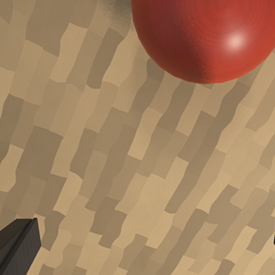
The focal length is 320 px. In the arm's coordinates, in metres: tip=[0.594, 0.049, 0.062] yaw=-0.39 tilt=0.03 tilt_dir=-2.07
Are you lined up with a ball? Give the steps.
Ball: at (209, 35)
Going straight down, the gripper lands at: (158, 154)
Gap right in the image: about 0.016 m
Gap up in the image: about 0.064 m
Image right, in the arm's axes = (cos(yaw), sin(yaw)) = (cos(-0.39), sin(-0.39)) = (0.925, -0.380)
Image up, in the arm's axes = (-sin(yaw), cos(yaw)) = (0.380, 0.925)
Move = gap right * image right + gap up * image up = 0.016 * (0.925, -0.380) + 0.064 * (0.380, 0.925) = (0.039, 0.053) m
New position = tip + move = (0.594, 0.049) + (0.039, 0.053) = (0.633, 0.102) m
Distance to move = sqrt(0.039^2 + 0.053^2) = 0.066 m
Lined up (within 0.02 m)? 0.066 >= 0.02, so no
